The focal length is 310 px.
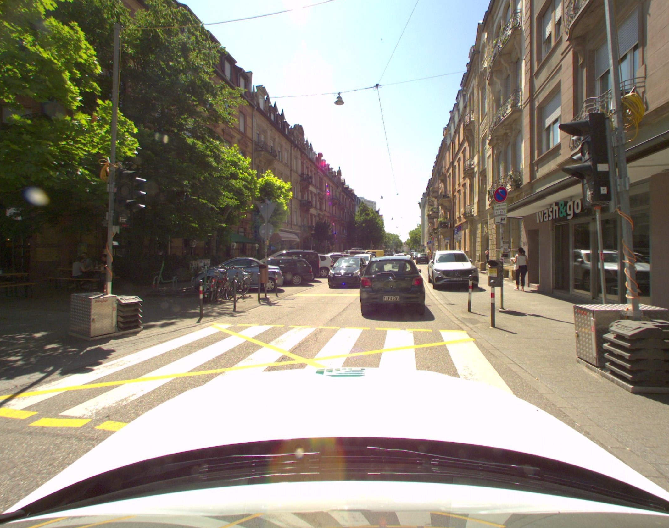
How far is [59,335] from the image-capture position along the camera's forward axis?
588 cm

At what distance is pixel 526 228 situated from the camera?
1302cm

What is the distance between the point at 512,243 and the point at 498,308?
879cm

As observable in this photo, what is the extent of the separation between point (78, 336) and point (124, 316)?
2.55ft

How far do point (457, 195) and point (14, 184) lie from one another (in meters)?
33.1

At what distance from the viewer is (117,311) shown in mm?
5997

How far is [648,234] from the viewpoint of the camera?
6284 mm

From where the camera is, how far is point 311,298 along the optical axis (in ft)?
37.1

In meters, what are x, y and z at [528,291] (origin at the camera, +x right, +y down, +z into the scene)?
(7.26, 1.01, 11.34)

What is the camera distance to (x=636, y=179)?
6.57m

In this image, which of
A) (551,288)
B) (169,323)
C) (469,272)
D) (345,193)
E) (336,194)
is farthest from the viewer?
(345,193)

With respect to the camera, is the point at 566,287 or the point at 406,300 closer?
the point at 406,300

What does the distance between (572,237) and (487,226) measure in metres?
11.5

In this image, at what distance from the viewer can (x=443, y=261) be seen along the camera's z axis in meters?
15.1

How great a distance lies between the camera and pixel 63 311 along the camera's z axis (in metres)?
8.05

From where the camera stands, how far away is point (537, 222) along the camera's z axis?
34.8ft

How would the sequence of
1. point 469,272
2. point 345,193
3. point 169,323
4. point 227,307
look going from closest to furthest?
1. point 169,323
2. point 227,307
3. point 469,272
4. point 345,193

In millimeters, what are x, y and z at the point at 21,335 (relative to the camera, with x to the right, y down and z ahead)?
(-5776, 1306, 5750)

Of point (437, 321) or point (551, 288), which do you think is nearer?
point (437, 321)

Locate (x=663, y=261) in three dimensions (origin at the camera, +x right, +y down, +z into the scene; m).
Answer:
(6.45, -0.06, 5.92)

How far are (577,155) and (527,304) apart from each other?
18.4ft

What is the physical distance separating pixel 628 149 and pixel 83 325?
1098 cm
